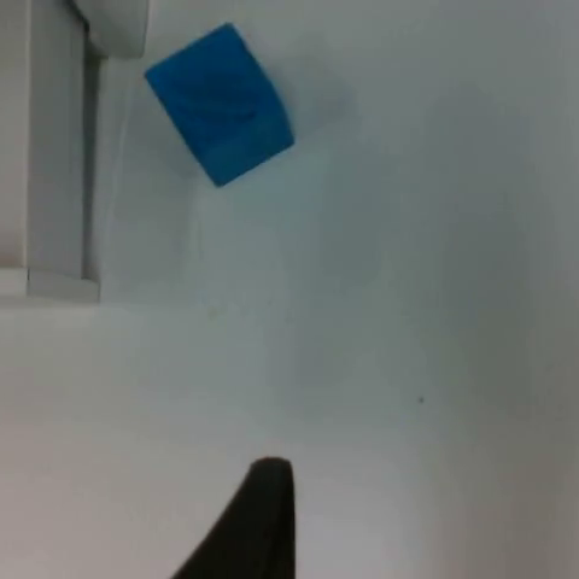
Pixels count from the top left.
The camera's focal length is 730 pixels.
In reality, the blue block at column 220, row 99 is 48 mm wide.
